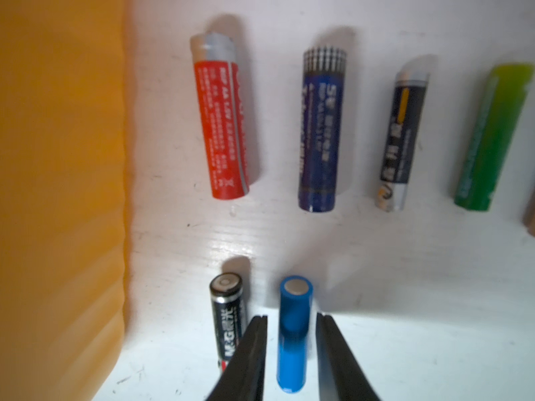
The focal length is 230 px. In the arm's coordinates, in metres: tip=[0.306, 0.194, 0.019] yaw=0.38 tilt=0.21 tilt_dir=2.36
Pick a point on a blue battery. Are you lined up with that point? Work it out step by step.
Blue battery: pixel (292, 333)
Spot straight below the gripper: (289, 327)
Gap right in the image ≈ 0.001 m
Gap up in the image ≈ 0.001 m
Image right, in the arm's axes = (cos(yaw), sin(yaw)) = (cos(0.38), sin(0.38)) = (0.929, 0.371)
Image up, in the arm's axes = (-sin(yaw), cos(yaw)) = (-0.371, 0.929)
Move = gap right × image right + gap up × image up = 0.001 × (0.929, 0.371) + 0.001 × (-0.371, 0.929) = (0.001, 0.001) m
Target = tip + move = (0.306, 0.194) + (0.001, 0.001) = (0.307, 0.195) m
Distance to move = √(0.001² + 0.001²) = 0.001 m
Lined up (within 0.02 m)? 0.001 < 0.02, so yes
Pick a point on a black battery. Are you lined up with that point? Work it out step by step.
Black battery: pixel (228, 312)
Spot straight below the gripper: (289, 327)
Gap right in the image ≈ -0.025 m
Gap up in the image ≈ 0.009 m
Image right, in the arm's axes = (cos(yaw), sin(yaw)) = (cos(0.38), sin(0.38)) = (0.929, 0.371)
Image up, in the arm's axes = (-sin(yaw), cos(yaw)) = (-0.371, 0.929)
Move = gap right × image right + gap up × image up = -0.025 × (0.929, 0.371) + 0.009 × (-0.371, 0.929) = (-0.027, -0.001) m
Target = tip + move = (0.306, 0.194) + (-0.027, -0.001) = (0.279, 0.193) m
Distance to move = √((-0.027)² + (-0.001)²) = 0.027 m
Lined up (within 0.02 m)? 0.027 ≥ 0.02, so no
